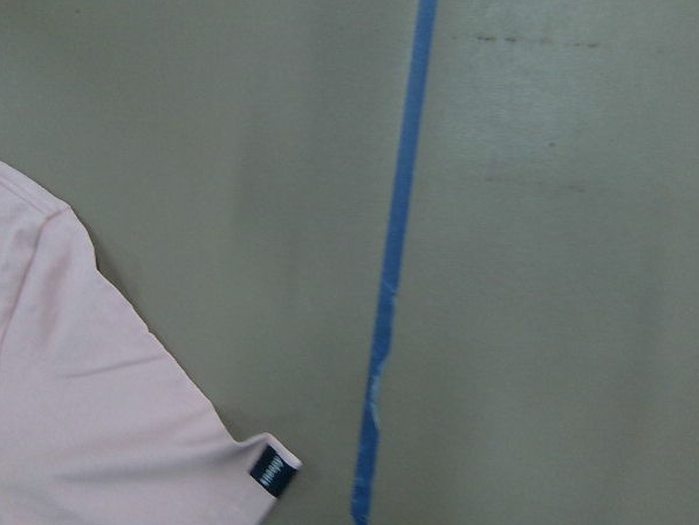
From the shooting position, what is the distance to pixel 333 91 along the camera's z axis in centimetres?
30.6

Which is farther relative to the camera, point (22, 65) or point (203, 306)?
point (22, 65)

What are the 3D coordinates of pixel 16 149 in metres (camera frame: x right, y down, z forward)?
(-0.202, -0.069, 0.329)

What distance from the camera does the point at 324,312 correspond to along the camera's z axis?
29.1 cm

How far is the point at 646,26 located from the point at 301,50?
0.19 m

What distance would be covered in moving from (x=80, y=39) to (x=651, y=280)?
355mm

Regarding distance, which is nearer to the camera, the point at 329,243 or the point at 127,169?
the point at 329,243

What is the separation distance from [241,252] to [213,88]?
99 mm

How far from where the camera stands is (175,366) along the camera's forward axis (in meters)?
0.30

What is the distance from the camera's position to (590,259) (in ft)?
0.90

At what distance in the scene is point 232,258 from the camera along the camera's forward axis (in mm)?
302

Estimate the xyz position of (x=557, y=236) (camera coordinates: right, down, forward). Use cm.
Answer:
(10.8, -1.4, 27.9)

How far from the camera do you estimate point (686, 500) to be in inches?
10.04

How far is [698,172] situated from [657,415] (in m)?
0.12

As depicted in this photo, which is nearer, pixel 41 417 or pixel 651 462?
pixel 651 462

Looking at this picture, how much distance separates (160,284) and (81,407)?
0.264 feet

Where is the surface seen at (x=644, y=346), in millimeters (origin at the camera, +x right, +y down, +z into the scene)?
(146, 42, 267)

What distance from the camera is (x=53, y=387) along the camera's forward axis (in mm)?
306

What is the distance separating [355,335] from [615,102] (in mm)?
184

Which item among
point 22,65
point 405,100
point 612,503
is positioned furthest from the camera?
point 22,65

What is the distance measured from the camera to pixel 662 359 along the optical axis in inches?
10.42

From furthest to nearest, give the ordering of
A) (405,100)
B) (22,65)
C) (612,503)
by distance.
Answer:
1. (22,65)
2. (405,100)
3. (612,503)

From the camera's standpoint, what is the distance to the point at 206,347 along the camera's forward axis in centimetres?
29.8
